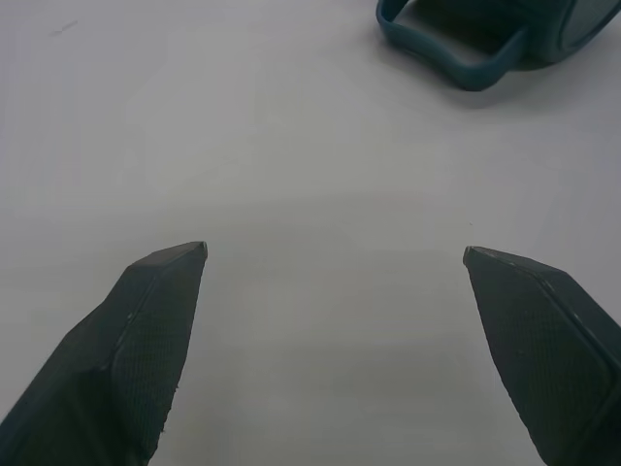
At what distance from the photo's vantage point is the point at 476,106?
174mm

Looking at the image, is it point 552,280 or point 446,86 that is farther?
point 446,86

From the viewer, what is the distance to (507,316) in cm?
8.0

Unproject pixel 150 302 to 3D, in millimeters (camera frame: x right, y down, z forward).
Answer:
(-28, 12, 67)

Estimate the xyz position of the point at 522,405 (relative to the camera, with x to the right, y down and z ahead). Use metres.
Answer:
(0.042, 0.034, 0.074)

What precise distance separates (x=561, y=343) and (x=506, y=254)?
3.0 centimetres

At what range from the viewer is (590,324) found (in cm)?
6.1

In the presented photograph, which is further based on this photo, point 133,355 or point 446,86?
point 446,86

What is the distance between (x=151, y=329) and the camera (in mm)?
68

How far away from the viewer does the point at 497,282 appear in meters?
0.086

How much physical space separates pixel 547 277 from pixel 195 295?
0.077m

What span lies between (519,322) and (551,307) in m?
0.010

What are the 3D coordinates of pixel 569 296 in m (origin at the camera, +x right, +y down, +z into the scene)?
(0.046, 0.011, 0.067)

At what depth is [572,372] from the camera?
0.202 feet

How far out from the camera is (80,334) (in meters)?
0.061

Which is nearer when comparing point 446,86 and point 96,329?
point 96,329

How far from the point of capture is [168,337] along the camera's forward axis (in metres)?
0.075

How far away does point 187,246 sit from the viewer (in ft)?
0.313

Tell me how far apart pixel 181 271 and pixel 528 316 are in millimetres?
71

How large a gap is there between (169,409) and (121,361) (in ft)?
0.071

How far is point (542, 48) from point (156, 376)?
19.4cm
